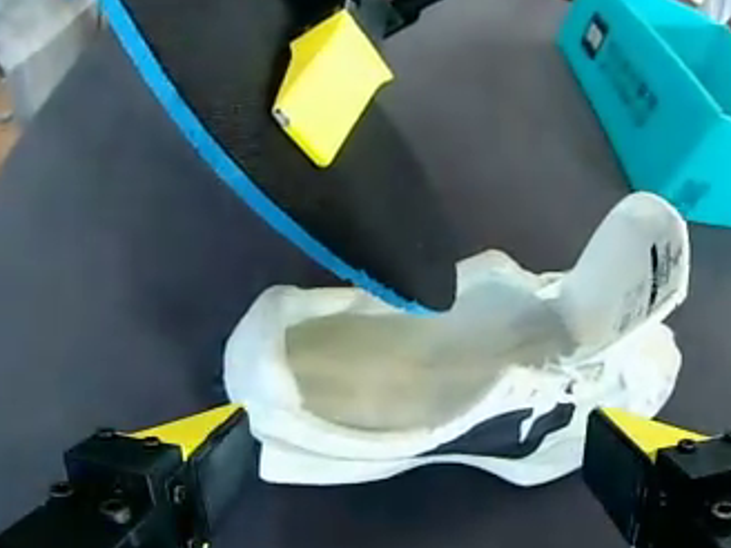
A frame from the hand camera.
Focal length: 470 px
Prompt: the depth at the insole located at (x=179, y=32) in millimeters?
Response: 85

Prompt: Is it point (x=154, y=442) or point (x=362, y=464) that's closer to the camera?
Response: point (x=154, y=442)

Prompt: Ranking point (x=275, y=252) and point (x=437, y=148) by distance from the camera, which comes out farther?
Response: point (x=437, y=148)

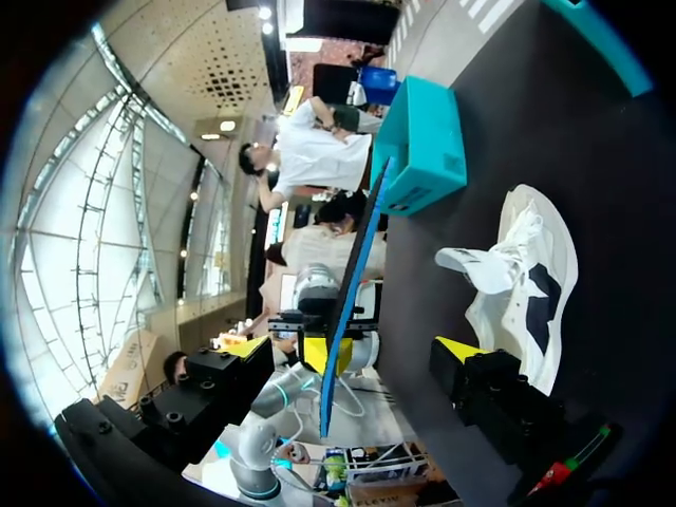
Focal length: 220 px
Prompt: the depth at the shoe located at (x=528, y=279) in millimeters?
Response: 179

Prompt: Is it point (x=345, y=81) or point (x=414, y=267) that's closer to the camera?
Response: point (x=414, y=267)

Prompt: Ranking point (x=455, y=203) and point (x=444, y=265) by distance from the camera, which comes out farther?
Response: point (x=455, y=203)

